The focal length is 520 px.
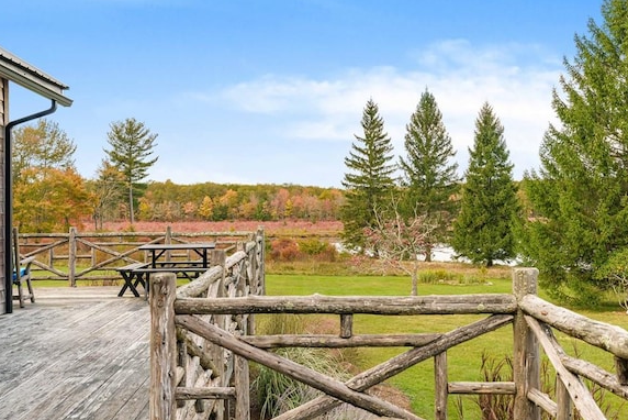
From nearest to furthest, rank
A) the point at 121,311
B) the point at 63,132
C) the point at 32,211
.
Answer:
1. the point at 121,311
2. the point at 32,211
3. the point at 63,132

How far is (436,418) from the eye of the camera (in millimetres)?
3169

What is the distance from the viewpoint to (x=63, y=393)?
13.3 feet

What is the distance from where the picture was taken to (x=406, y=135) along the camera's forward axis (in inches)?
1166

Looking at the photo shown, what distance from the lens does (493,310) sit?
9.88 feet

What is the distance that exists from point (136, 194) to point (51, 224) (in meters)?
17.4

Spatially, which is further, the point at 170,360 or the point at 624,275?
the point at 624,275

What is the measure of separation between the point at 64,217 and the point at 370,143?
16832mm

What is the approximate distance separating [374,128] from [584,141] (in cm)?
1820

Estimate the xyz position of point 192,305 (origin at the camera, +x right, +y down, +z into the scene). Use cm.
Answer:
(-67, 52, 290)

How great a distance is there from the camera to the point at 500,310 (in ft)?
9.91

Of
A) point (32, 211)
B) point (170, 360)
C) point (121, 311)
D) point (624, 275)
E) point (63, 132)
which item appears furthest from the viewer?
point (63, 132)

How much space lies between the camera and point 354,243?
29861 millimetres

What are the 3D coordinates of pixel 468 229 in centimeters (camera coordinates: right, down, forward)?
(721, 90, 2429)

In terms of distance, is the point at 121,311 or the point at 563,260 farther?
the point at 563,260

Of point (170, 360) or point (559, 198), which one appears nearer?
point (170, 360)

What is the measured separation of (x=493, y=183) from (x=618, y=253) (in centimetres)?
1207

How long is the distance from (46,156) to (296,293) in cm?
1890

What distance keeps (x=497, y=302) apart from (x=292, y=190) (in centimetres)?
3658

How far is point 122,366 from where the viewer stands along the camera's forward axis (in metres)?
4.82

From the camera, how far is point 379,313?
118 inches

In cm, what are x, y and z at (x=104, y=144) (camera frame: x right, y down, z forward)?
(-1620, -506, 4114)

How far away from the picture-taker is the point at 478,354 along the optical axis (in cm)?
862
